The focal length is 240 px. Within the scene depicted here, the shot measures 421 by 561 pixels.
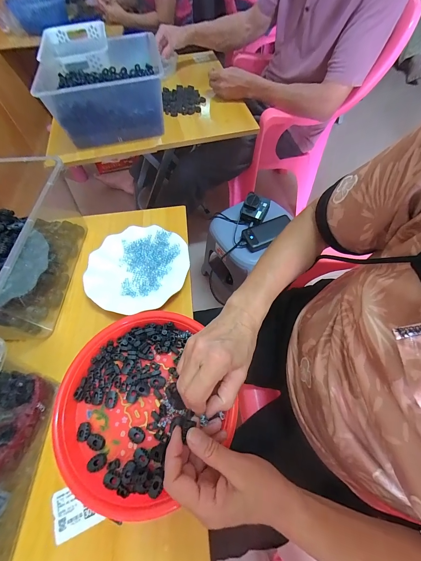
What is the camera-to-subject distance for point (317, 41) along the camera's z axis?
2.321 ft

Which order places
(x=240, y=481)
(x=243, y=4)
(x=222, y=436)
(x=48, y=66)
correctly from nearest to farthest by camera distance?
(x=240, y=481) < (x=222, y=436) < (x=48, y=66) < (x=243, y=4)

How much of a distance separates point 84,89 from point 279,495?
0.775 m

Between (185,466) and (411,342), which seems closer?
(411,342)

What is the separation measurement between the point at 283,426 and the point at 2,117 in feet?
5.944

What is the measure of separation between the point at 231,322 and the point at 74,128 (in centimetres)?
65.6

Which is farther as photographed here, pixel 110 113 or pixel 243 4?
pixel 243 4

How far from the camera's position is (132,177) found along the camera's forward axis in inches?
48.82

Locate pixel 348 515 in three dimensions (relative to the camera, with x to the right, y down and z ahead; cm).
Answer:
(13.7, 23.3, 23.9)

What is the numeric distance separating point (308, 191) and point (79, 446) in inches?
48.33

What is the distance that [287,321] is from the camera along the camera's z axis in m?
0.508

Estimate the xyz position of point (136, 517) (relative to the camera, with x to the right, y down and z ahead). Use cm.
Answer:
(-8.1, 25.9, 26.4)

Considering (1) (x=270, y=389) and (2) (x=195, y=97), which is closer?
(1) (x=270, y=389)

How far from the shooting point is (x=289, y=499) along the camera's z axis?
21.8 cm

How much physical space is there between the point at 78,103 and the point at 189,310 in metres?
0.548

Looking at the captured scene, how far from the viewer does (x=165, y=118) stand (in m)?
0.719

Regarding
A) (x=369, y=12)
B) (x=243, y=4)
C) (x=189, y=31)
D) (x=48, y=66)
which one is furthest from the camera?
(x=243, y=4)

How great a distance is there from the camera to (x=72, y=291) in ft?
1.455

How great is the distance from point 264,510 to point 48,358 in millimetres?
367

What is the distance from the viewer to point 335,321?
0.321 m

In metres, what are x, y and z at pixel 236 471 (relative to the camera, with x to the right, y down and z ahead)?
(0.024, 0.176, 0.223)

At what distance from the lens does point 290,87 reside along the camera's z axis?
2.217ft

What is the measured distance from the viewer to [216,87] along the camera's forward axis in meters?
0.742
